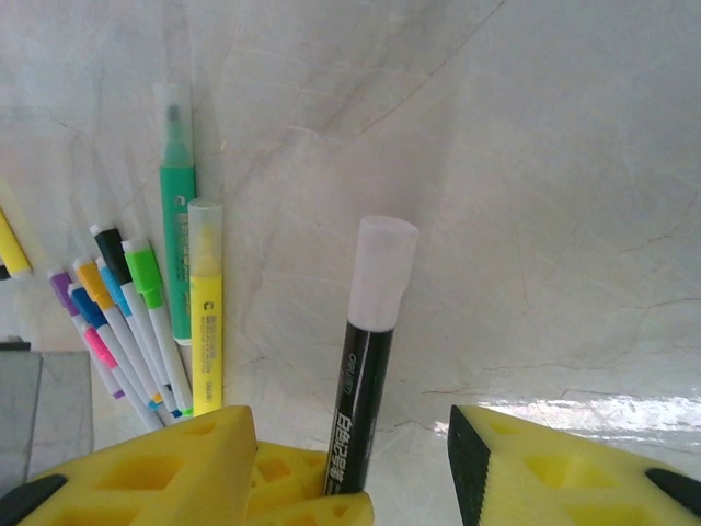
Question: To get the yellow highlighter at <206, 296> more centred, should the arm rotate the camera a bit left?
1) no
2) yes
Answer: 2

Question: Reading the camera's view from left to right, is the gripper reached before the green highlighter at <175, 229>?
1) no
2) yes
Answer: 1

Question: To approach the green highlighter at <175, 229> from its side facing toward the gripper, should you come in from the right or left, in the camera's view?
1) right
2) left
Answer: 1

